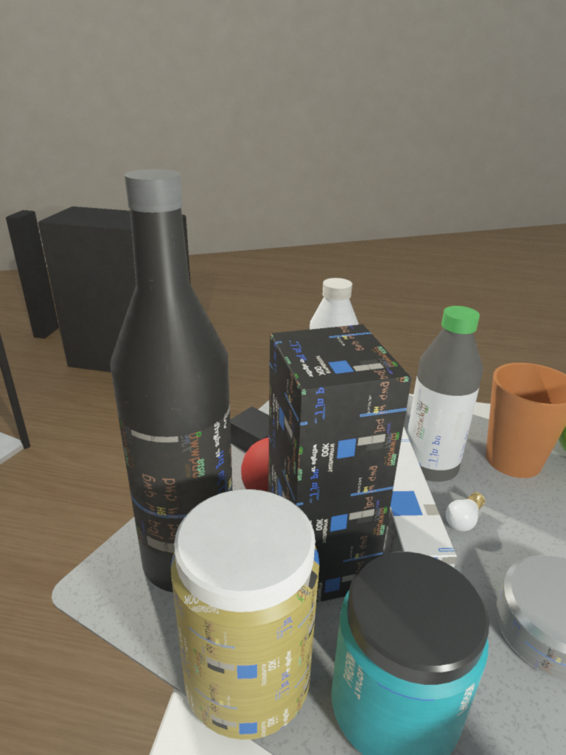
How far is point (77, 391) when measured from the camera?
1.828 meters

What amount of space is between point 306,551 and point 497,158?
368.2 centimetres

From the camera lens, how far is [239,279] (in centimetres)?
276.1

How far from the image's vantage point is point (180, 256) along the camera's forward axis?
31.7 cm

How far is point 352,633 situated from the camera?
0.298 meters

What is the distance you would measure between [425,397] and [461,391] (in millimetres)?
33

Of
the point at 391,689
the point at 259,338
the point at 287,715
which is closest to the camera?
the point at 391,689

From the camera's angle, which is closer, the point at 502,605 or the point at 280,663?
the point at 280,663

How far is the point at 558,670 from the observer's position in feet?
1.187

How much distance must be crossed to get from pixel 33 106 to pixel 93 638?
7.798 ft

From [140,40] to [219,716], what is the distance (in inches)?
112.35

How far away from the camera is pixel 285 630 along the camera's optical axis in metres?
0.285

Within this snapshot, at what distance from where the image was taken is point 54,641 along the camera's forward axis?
106.0 cm

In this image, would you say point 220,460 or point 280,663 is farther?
point 220,460

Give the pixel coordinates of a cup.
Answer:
(524, 420)

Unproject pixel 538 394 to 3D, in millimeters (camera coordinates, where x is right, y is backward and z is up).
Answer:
(261, -560, -18)

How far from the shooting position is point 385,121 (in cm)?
305.5

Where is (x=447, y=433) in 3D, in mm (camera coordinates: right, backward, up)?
(153, -509, -52)
